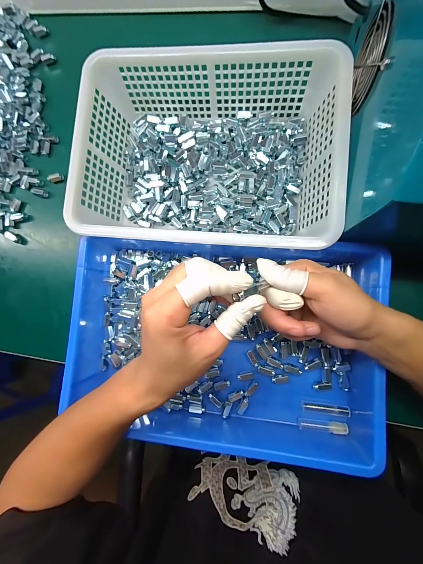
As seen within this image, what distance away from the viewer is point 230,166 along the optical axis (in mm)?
350

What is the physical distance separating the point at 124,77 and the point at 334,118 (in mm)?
273

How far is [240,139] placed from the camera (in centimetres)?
33.7

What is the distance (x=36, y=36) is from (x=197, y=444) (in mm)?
692

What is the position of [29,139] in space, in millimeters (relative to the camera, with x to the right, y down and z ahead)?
(-300, -235, 386)

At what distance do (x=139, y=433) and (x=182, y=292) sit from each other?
224 millimetres

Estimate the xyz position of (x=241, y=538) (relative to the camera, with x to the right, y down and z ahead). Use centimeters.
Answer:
(2.8, 23.7, 21.7)

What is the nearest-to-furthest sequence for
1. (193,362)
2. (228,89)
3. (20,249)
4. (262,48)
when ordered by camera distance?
(193,362), (262,48), (228,89), (20,249)

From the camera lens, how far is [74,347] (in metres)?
0.292

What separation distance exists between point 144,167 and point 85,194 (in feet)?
0.313

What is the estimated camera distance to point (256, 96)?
0.313m

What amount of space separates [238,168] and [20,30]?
0.453m

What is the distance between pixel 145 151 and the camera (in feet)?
1.134

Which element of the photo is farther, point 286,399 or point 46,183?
point 46,183

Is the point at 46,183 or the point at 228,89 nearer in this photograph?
the point at 228,89

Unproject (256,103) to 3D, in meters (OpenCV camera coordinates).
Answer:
(0.062, -0.245, 0.322)

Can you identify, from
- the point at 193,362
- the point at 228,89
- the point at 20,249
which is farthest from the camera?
the point at 20,249

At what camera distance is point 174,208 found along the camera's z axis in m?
0.337

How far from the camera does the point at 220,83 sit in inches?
11.97

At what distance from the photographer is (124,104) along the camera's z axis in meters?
0.337

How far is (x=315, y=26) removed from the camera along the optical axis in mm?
330

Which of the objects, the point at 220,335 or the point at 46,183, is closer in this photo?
the point at 220,335

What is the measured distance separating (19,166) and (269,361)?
493 millimetres
